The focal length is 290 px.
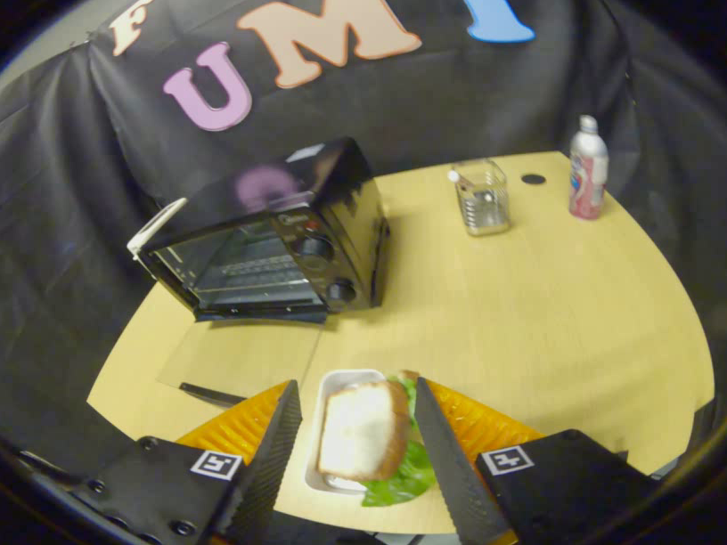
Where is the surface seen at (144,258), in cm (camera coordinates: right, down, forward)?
(-34.6, -2.6, 36.7)

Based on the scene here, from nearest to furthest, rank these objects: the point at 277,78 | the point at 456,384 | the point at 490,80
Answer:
the point at 456,384 → the point at 490,80 → the point at 277,78

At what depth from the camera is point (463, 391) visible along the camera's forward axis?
0.26m

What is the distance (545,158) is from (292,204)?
0.67m

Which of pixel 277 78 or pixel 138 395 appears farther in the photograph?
pixel 277 78

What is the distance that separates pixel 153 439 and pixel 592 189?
56.1 cm

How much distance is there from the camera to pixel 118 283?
0.80 m

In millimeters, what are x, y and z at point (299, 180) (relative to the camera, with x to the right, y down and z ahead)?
(-72, -120, 310)

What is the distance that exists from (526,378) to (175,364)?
1.777ft

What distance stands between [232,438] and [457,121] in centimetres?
73.1

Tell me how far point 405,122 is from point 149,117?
83.1 cm

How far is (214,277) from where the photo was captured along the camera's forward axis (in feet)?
1.61

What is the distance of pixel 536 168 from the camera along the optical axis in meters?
0.55

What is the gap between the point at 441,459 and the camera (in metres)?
0.08

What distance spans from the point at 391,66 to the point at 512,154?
381mm

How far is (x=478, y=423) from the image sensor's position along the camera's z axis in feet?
0.31

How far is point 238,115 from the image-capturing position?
2.072 ft

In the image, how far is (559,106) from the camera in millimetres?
457

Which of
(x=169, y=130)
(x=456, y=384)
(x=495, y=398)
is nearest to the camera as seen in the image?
(x=495, y=398)

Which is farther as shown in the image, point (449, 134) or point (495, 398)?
point (449, 134)

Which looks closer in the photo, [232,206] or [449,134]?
[232,206]

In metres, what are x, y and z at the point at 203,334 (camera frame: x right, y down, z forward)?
(-0.296, 0.131, 0.472)

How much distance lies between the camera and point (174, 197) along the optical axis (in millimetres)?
891
